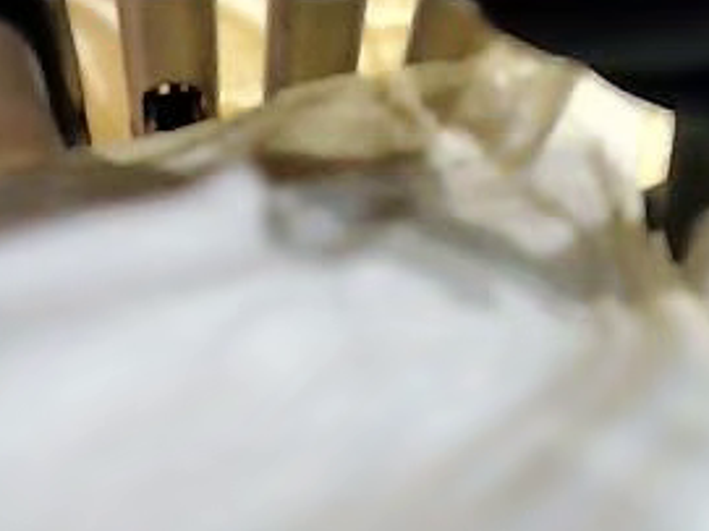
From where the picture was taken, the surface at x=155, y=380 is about 7.1 cm away.
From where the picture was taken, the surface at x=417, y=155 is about 9.5 cm away.
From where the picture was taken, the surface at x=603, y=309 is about 9.4 cm away.
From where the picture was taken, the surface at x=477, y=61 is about 10.5 cm away.
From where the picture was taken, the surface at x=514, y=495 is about 7.3 cm away.
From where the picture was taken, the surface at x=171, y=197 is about 8.4 cm away.
